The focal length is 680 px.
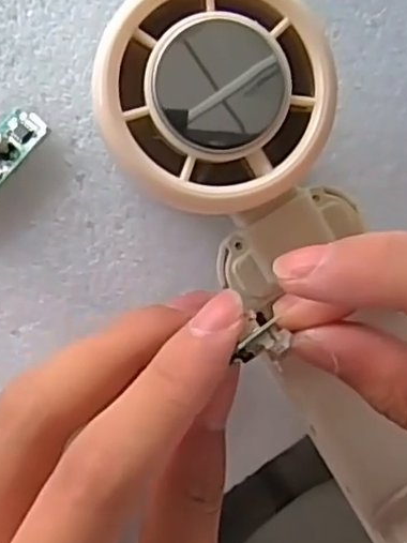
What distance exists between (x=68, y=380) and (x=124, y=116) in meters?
0.060

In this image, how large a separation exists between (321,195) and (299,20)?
4.7 centimetres

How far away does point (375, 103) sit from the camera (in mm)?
206

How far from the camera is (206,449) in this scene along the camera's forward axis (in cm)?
16.6

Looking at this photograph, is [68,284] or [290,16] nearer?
[290,16]

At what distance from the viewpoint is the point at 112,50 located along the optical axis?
0.480ft

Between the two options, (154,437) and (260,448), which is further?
(260,448)

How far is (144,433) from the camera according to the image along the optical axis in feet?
0.466

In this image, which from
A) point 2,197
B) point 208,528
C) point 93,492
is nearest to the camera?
point 93,492

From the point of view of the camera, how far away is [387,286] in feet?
0.405

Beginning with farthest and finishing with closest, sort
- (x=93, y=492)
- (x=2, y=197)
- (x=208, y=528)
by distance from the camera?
(x=2, y=197) > (x=208, y=528) > (x=93, y=492)

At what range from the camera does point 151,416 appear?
0.144m

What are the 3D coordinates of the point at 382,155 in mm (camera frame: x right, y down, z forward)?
(55, -36, 207)

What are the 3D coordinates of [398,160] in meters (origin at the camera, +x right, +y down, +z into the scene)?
(0.060, -0.034, 0.207)

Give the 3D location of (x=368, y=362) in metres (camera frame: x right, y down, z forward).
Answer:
(0.038, 0.021, 0.157)

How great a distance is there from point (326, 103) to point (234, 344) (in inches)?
2.29

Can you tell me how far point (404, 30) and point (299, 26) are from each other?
0.070 metres

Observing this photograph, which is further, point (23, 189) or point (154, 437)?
point (23, 189)

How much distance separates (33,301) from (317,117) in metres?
0.100

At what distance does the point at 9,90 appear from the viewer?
19.8cm

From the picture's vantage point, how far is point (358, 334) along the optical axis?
158 mm

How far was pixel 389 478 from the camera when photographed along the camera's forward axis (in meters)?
0.211

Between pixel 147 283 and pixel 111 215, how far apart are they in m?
0.023
